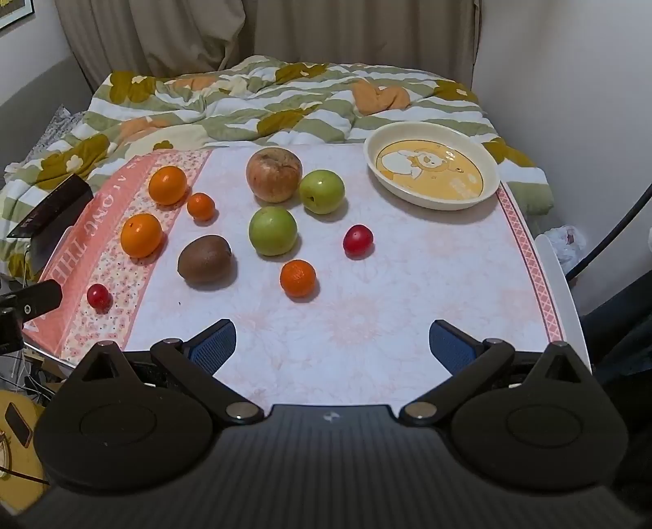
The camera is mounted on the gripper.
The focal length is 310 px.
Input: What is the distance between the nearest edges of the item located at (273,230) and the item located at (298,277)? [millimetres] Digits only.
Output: 24
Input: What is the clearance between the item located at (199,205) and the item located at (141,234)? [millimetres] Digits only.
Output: 41
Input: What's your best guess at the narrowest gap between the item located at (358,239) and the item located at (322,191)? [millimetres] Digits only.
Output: 39
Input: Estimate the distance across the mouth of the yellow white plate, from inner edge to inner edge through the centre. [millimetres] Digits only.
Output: 190
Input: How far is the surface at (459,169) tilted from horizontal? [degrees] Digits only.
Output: 2
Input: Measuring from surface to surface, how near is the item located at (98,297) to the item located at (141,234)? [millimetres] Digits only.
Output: 52
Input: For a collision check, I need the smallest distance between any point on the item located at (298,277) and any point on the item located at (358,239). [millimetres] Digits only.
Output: 48
